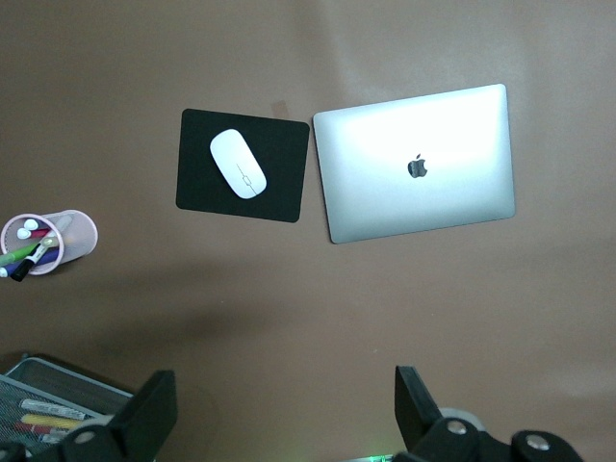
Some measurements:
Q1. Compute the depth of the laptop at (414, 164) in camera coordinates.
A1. Its depth is about 59.6 cm.

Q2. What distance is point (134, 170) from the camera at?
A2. It's roughly 61.3 cm from the lens.

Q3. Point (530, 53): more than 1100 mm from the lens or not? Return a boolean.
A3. False

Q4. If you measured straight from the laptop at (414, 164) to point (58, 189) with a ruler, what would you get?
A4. About 59.2 cm.

